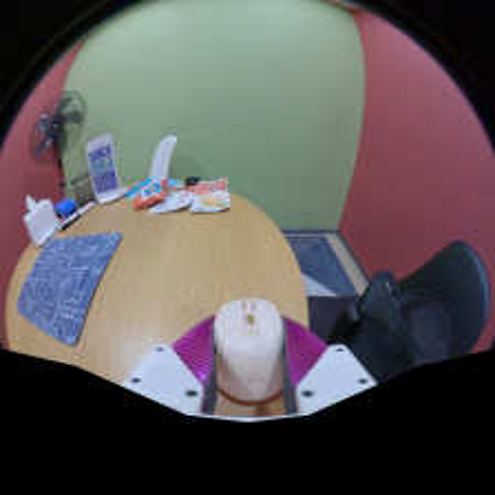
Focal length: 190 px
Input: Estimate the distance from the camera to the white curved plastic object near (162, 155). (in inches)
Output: Roughly 33 inches from the viewpoint.
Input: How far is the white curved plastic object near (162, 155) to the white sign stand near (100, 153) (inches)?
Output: Somewhere around 20 inches.
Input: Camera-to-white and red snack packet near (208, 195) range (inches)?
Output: About 18 inches from the camera.
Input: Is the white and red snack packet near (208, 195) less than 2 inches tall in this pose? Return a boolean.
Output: True
